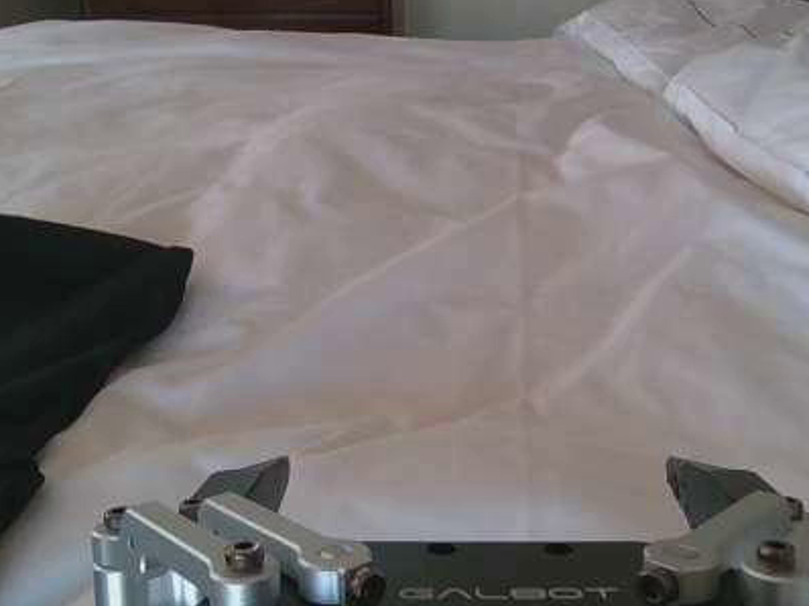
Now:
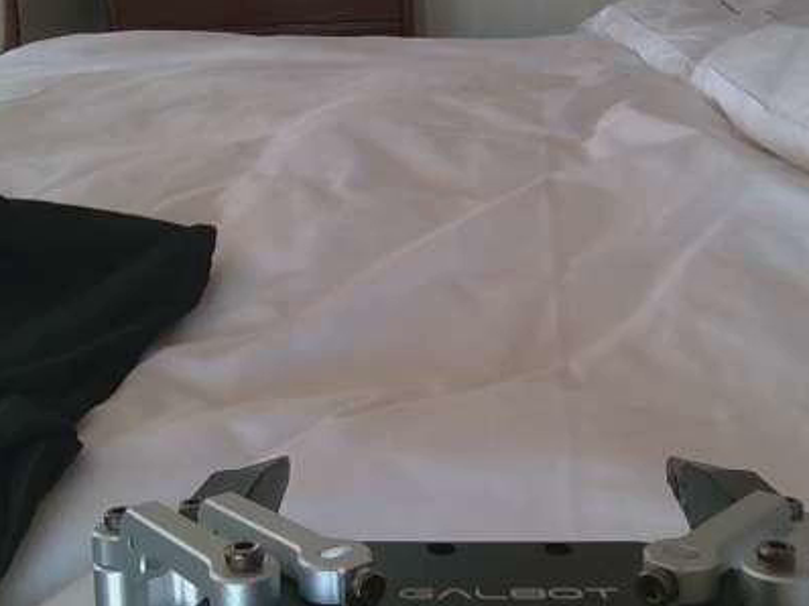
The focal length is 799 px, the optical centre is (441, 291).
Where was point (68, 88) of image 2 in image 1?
[37, 82]
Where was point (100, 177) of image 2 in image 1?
[69, 183]
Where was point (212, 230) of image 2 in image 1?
[190, 252]
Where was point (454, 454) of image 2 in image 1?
[418, 496]
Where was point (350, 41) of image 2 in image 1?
[327, 39]
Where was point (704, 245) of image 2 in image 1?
[671, 275]
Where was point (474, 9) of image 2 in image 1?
[453, 3]
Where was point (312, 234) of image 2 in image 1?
[282, 251]
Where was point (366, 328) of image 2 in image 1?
[335, 354]
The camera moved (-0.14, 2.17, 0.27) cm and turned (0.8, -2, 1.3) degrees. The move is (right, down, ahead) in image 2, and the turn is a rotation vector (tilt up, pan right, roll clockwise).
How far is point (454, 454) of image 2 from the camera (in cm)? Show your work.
In image 1: (418, 496)
Lens distortion: small
Without the rotation = (418, 496) rotated by (-0.8, 2, -1.3) degrees = (451, 508)
Shift in y = 508 - 454 = 54 px
Pixels from centre = 508 - 291 = 217 px
Depth = (focal length · move down - pixels from centre · move ahead) / shift = (799 · 2.17 - 217 · 0.27) / 54 = (1733.83 - 58.59) / 54 = 1675.24 / 54 = 31.0 cm
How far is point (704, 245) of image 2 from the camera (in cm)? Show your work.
In image 1: (671, 275)
Lens distortion: small
Without the rotation = (671, 275) rotated by (-0.8, 2, -1.3) degrees = (701, 280)
Shift in y = 280 - 245 = 35 px
Pixels from centre = 280 - 291 = -11 px
Depth = (focal length · move down - pixels from centre · move ahead) / shift = (799 · 2.17 - (-11) · 0.27) / 35 = (1733.83 - (-2.97)) / 35 = 1736.8 / 35 = 49.6 cm
